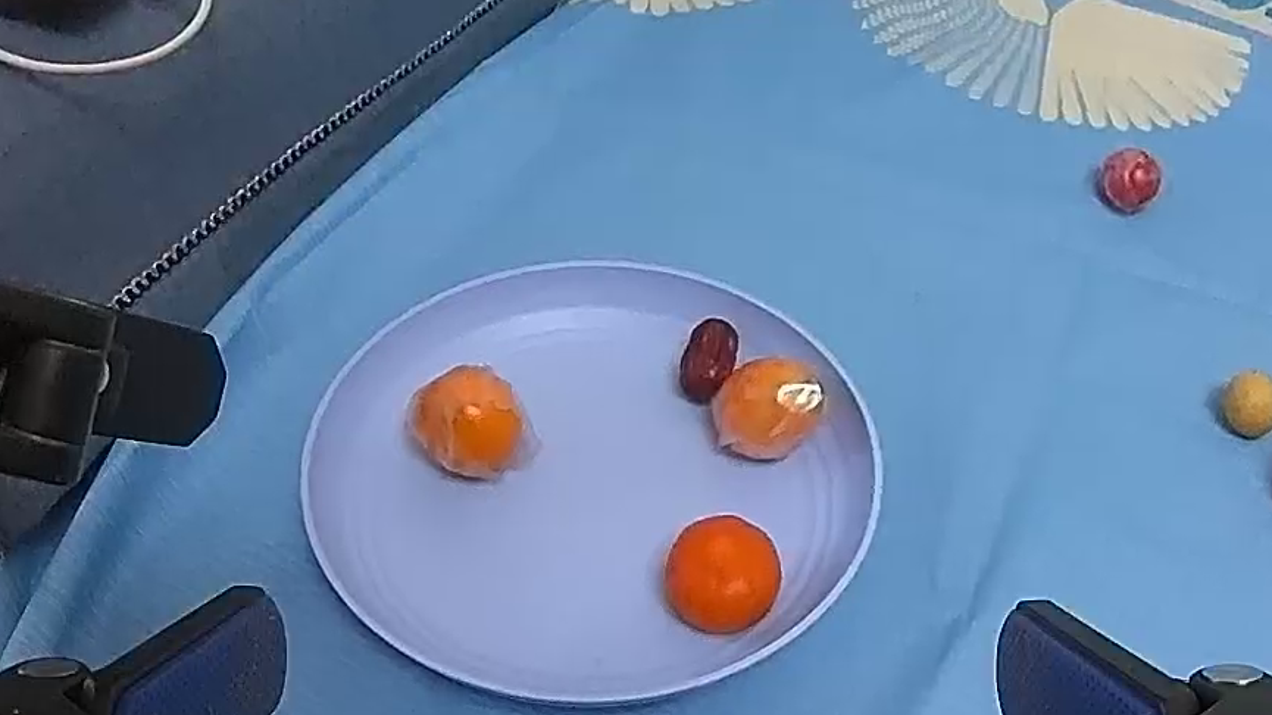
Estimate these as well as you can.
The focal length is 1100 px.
Of the plate and the date at [712, 350], the one farther from the camera is the date.
A gripper closing on the orange at [721, 564] needs an opening of about 4 cm.
The plate is approximately 19 cm in width.
The range from the camera to the orange at [721, 564] is 33 cm.
